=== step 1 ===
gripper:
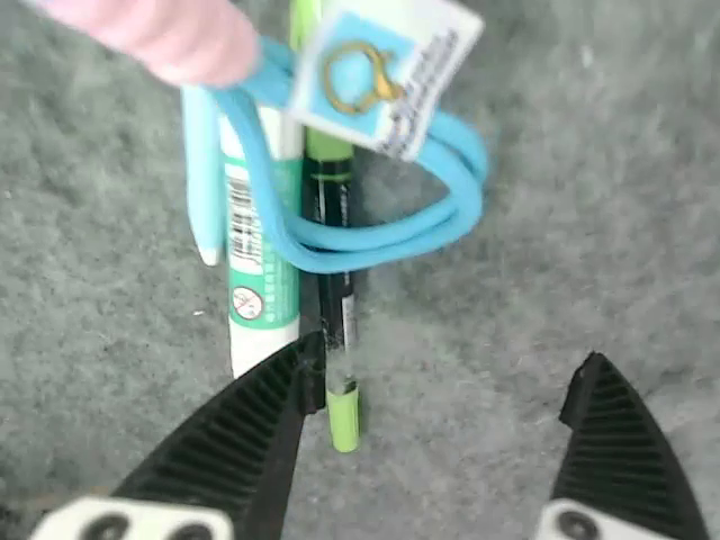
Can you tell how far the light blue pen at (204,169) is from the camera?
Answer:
133 mm
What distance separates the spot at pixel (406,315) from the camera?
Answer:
163 mm
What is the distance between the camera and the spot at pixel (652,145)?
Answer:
141 mm
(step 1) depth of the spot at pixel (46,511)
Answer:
199 mm
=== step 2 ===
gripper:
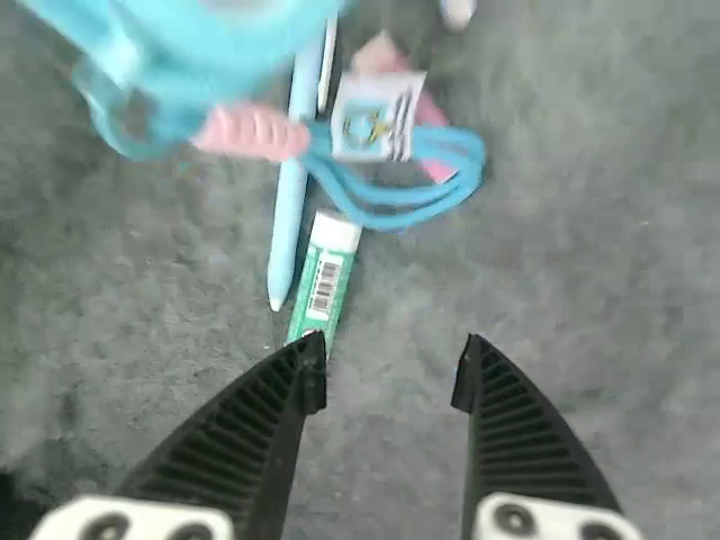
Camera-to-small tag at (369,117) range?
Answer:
208 mm
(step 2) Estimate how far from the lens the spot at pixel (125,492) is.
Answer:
80 mm
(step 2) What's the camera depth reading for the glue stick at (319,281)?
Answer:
226 mm
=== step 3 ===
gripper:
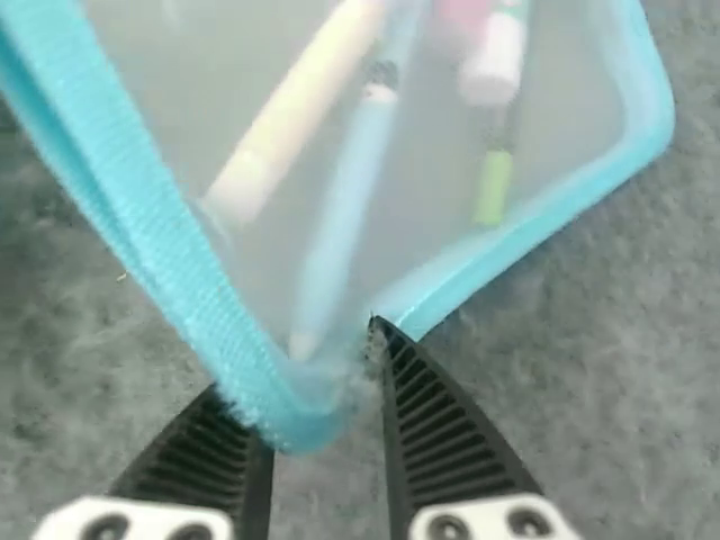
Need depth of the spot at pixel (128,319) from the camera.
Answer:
163 mm
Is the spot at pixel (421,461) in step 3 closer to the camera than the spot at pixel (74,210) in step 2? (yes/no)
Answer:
yes
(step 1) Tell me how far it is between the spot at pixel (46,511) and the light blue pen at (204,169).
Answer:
162 mm
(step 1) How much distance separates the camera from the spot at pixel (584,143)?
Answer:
141 mm
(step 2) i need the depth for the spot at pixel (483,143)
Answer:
218 mm
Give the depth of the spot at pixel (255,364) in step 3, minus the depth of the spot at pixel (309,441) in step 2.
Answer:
-151 mm
